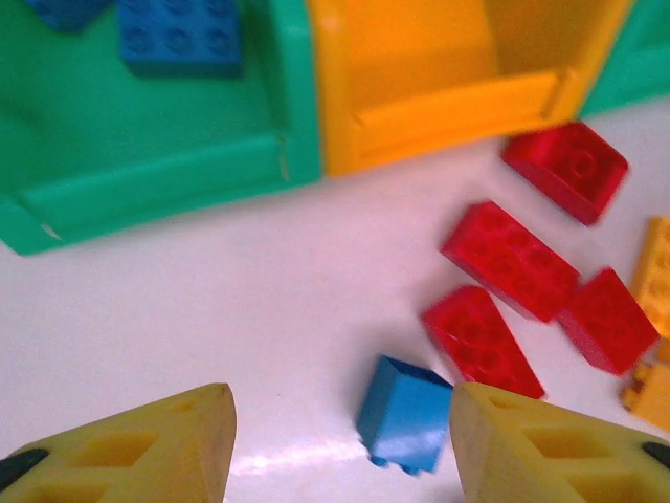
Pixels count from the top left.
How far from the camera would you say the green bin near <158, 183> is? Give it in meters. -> It's about 0.152 meters away.
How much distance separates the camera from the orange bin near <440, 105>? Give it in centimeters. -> Somewhere near 16.5 centimeters.
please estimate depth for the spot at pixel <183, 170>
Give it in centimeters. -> It's about 15.1 centimeters away.
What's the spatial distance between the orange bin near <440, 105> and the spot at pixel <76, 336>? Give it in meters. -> Best guess: 0.188 meters.
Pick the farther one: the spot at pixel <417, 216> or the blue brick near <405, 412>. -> The spot at pixel <417, 216> is further away.
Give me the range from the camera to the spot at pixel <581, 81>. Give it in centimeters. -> It's roughly 17.5 centimeters from the lens.
